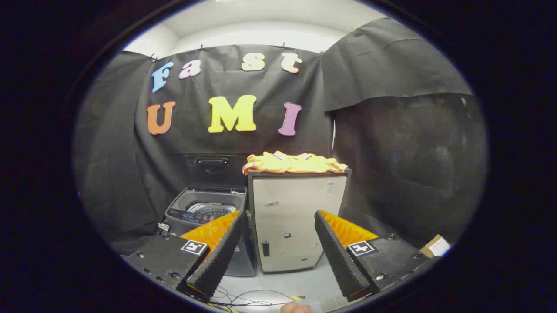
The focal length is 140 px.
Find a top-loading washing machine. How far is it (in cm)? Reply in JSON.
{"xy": [204, 208], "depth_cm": 64.5}
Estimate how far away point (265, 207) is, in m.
0.479
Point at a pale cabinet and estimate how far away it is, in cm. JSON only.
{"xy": [296, 221], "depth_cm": 51.3}
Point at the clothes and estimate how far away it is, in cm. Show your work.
Location: (293, 163)
Edge pixels: (246, 162), (338, 161)
Apparent span = sqrt((338 - 246)^2 + (162 - 161)^2) = 92 px
Actual span: about 37.5 cm
Depth = focal length * actual span / apparent span = 140 * 37.5 / 92 = 57.1 cm
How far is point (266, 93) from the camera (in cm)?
96.3
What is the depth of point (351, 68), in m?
0.654
